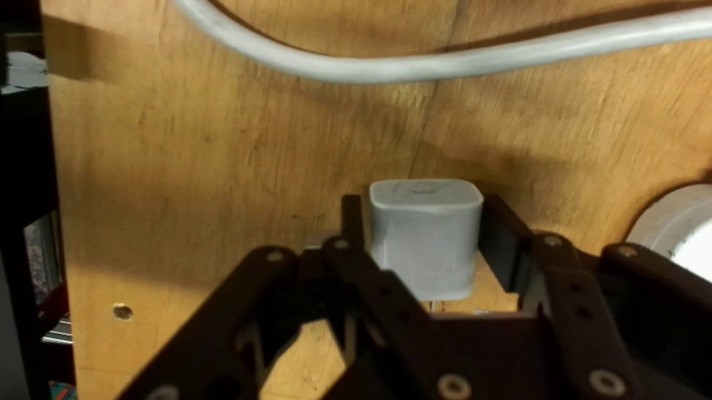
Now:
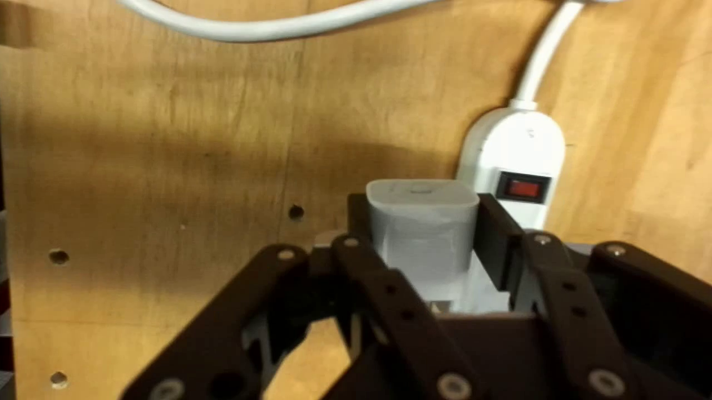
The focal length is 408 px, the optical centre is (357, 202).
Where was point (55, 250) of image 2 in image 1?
[119, 305]
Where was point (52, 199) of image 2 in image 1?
[115, 253]
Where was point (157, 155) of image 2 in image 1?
[236, 213]
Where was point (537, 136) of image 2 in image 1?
out of view
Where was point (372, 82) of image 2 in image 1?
[522, 141]
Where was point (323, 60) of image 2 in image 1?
[459, 109]
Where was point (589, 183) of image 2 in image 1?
out of view
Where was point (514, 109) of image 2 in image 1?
out of view
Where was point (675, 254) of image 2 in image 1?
out of view
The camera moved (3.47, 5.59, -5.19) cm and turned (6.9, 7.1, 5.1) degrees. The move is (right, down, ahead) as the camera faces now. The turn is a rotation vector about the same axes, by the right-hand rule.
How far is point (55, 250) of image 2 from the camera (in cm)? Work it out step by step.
In image 1: (119, 305)
Lens distortion: small
Without the rotation = (119, 305) rotated by (-6.9, -7.1, -5.1) degrees = (47, 397)
Parallax in y = 397 − 250 = 147 px
Pixels from centre = 397 − 202 = 195 px
Depth = (focal length × move down − pixels from centre × move ahead) / parallax = (408 × 5.59 − 195 × (-5.19)) / 147 = (2280.72 − (-1012.05)) / 147 = 3292.77 / 147 = 22.4 cm
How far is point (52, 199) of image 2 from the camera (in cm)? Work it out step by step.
In image 1: (115, 253)
Lens distortion: small
Without the rotation = (115, 253) rotated by (-6.9, -7.1, -5.1) degrees = (41, 337)
Parallax in y = 337 − 199 = 138 px
Pixels from centre = 337 − 202 = 135 px
Depth = (focal length × move down − pixels from centre × move ahead) / parallax = (408 × 5.59 − 135 × (-5.19)) / 138 = (2280.72 − (-700.65)) / 138 = 2981.37 / 138 = 21.6 cm
